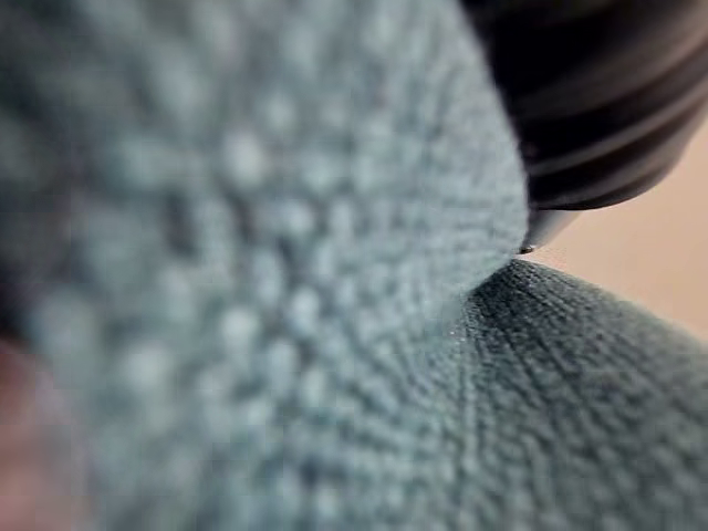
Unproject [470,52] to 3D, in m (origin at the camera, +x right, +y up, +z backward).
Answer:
(0.017, 0.035, -0.053)

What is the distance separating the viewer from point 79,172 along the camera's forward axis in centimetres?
4.7

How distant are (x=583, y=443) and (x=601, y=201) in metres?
0.05

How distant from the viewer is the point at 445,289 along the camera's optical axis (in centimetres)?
6.7

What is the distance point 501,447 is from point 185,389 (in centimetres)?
4.8

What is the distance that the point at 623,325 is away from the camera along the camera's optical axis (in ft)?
0.22

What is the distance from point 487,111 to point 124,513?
7.9cm

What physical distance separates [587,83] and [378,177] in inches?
1.64

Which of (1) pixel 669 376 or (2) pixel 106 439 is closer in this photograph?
(2) pixel 106 439

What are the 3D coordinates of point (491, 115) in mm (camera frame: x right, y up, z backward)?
(25, 31, -65)

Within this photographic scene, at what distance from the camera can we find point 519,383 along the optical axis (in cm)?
6.2

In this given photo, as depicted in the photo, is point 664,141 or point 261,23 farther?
point 664,141

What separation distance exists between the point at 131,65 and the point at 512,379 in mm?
79

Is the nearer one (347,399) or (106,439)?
(106,439)

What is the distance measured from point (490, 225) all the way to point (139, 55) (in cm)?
7.1

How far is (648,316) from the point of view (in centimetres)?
7.0

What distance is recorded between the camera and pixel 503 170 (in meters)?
0.07

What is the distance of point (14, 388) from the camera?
0.03m

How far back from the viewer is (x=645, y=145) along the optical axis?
0.07 metres

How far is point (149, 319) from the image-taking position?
48mm

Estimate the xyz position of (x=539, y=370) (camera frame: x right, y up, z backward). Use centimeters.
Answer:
(3.4, -1.8, -6.4)
